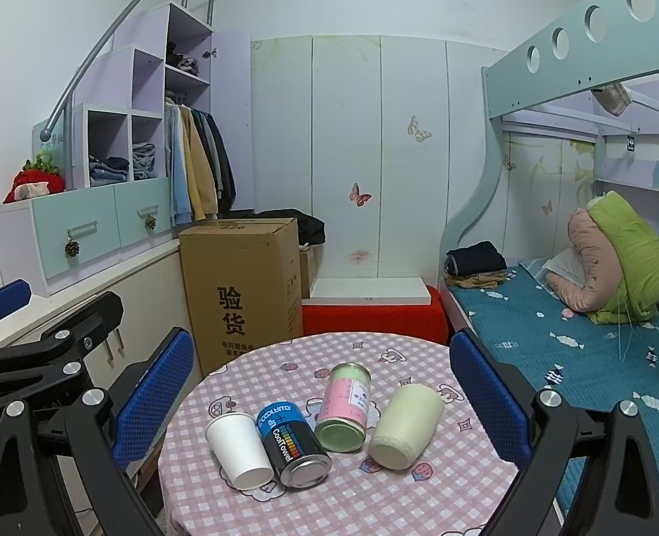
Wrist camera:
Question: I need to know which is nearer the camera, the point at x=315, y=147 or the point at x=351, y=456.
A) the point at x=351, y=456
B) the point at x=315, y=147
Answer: A

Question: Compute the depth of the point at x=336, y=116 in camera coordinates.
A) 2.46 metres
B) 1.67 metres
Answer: B

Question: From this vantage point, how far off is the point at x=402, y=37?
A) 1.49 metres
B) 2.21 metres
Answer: A

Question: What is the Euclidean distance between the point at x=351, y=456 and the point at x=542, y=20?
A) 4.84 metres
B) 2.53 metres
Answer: B

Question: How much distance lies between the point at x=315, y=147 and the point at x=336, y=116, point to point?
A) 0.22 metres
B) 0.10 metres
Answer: A

